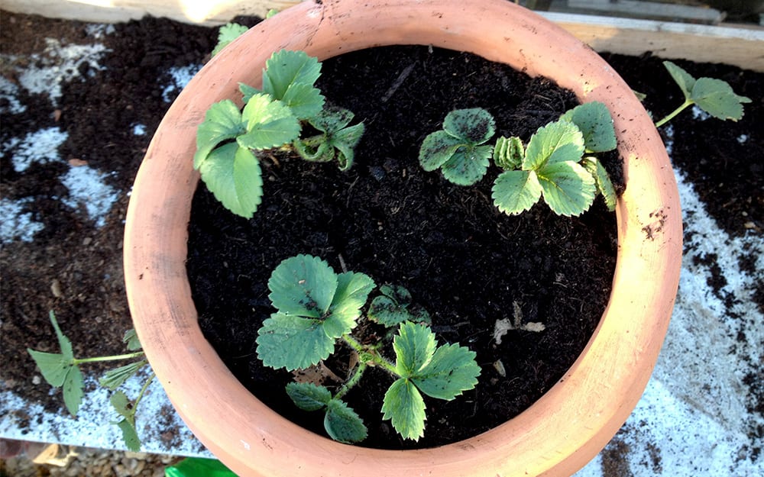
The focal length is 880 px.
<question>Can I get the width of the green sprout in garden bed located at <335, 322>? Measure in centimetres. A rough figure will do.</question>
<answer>Best guess: 14cm.</answer>
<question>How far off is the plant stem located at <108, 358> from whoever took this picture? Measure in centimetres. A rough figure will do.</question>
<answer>Approximately 72cm.</answer>
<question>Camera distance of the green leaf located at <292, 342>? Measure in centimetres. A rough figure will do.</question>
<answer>Maybe 59cm.</answer>
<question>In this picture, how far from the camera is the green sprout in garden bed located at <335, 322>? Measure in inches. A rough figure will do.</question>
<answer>Estimated at 23in.</answer>
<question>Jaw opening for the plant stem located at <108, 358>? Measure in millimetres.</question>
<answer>Somewhere near 3mm.</answer>
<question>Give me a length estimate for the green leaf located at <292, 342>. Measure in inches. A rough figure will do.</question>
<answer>I make the green leaf located at <292, 342> about 2in.</answer>
